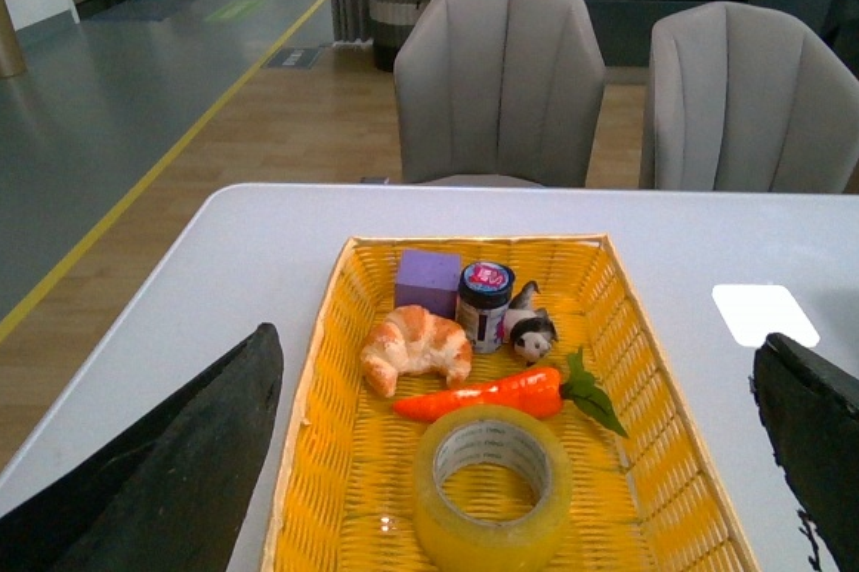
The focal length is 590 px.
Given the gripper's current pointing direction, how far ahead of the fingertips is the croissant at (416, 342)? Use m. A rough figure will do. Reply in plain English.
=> The remaining forward travel before the fingers are even with the croissant at (416, 342) is 0.31 meters.
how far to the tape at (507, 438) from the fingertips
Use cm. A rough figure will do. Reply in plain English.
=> The straight-line distance between the gripper tips and the tape at (507, 438) is 36 centimeters.
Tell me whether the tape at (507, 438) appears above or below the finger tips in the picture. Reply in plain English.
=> The tape at (507, 438) appears below the finger tips in the picture.
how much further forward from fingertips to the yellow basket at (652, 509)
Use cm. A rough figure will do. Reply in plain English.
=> The yellow basket at (652, 509) lies ahead of the gripper tips, along the gripper axis, by 18 centimeters.
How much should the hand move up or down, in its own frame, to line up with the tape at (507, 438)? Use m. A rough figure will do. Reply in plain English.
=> The up/down move of the end effector in its own frame that lines it up with the tape at (507, 438) is 0.28 meters down.
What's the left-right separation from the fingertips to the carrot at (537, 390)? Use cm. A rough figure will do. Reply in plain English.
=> The off-center distance of the carrot at (537, 390) from the gripper centerline is 5 centimeters to the right.
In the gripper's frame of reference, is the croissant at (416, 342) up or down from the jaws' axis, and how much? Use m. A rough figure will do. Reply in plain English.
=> The gripper's vertical error to the croissant at (416, 342), expressed in its own frame, is 0.27 meters down.
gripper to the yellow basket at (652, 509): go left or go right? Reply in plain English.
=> To bring the tool in line with the yellow basket at (652, 509), nudge it right.
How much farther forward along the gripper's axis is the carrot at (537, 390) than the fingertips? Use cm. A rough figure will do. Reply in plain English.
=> Depth-wise, along the approach, the carrot at (537, 390) lies in front of the fingers by 26 centimeters.
